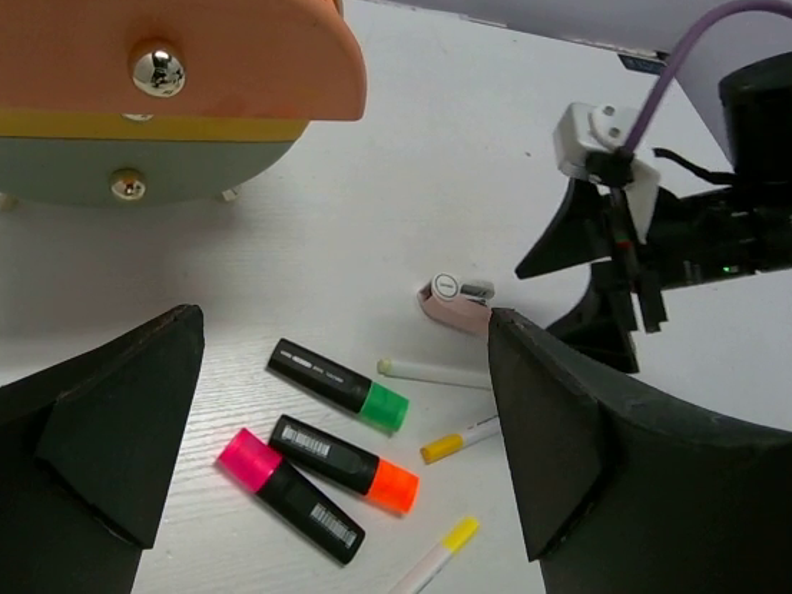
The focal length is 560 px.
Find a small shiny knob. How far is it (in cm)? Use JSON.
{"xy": [159, 75], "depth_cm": 21.7}
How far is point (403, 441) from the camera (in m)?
0.41
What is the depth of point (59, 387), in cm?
8.9
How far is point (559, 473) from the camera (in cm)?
9.5
